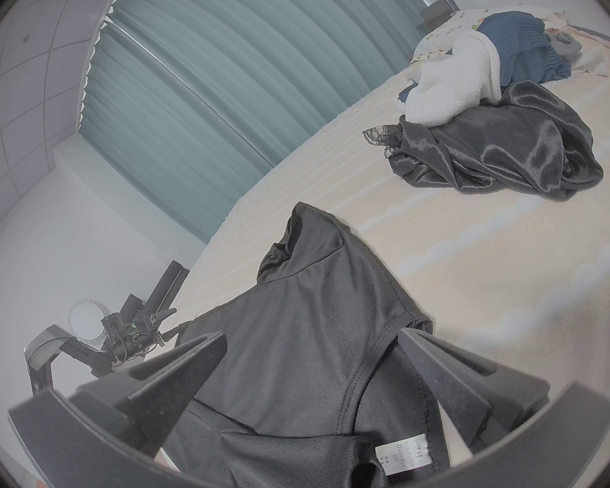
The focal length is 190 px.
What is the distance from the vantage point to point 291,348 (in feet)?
0.586

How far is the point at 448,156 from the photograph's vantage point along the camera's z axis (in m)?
0.145

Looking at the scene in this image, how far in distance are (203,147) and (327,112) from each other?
1.153 m

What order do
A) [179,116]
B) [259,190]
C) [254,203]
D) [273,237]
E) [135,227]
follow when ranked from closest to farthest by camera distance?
[273,237], [254,203], [259,190], [179,116], [135,227]

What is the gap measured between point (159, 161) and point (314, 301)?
2.268 meters

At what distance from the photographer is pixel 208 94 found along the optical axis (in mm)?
1182

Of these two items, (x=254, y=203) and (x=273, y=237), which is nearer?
(x=273, y=237)

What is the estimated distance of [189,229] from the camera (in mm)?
2284

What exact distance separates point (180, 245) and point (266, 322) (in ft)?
8.087

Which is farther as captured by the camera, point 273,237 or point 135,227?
point 135,227

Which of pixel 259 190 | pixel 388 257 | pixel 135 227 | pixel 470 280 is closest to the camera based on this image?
pixel 470 280

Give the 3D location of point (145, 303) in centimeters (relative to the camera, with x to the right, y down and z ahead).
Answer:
(-181.2, 68.2, 169.9)

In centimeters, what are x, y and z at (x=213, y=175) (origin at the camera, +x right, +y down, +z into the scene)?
(-92.3, -68.5, 172.1)

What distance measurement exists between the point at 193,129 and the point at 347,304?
6.318 ft

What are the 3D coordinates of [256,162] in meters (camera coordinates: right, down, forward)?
(-0.440, -0.737, 1.604)

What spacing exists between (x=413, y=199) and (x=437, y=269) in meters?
0.094

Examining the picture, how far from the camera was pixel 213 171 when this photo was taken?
1.699m

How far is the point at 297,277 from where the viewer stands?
24.4 centimetres

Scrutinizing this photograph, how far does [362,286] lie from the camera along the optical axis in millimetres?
164

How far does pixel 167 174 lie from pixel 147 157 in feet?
0.960

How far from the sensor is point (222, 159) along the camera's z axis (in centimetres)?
159.8

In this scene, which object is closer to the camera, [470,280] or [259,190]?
[470,280]

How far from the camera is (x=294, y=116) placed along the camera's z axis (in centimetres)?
128.6
